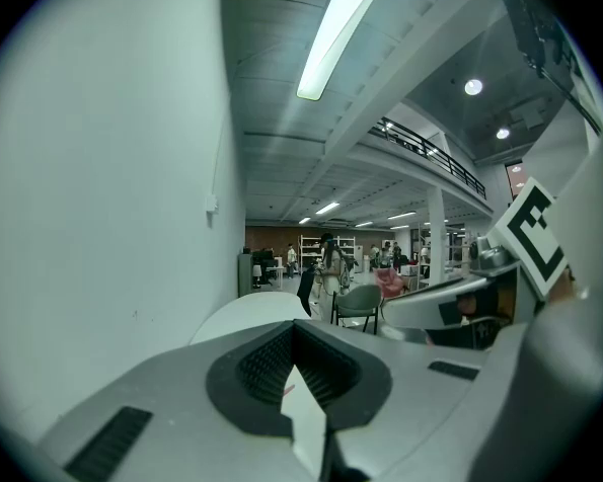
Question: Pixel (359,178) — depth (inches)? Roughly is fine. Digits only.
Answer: 124

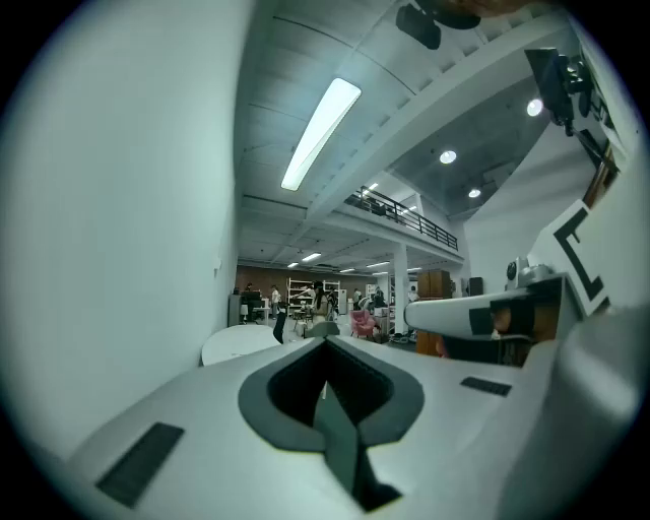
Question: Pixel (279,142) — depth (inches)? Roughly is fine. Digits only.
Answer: 51

